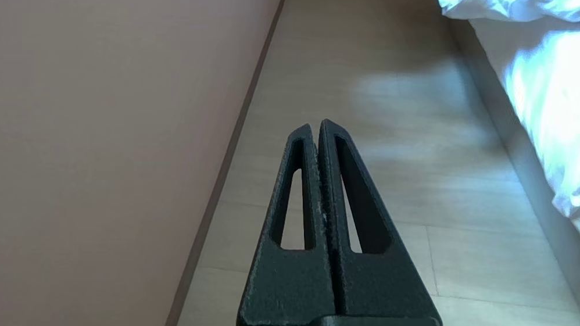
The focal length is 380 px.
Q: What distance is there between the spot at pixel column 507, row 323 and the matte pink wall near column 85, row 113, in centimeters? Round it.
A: 90 centimeters.
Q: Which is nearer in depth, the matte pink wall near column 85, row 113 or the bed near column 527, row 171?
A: The matte pink wall.
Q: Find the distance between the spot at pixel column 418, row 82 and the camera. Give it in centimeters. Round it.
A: 150 centimeters.
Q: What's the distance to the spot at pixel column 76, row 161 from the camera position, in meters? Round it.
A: 0.43 meters.
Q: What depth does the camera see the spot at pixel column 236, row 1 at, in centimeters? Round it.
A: 106 centimeters.
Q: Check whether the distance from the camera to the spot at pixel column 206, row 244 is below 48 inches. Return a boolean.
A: True
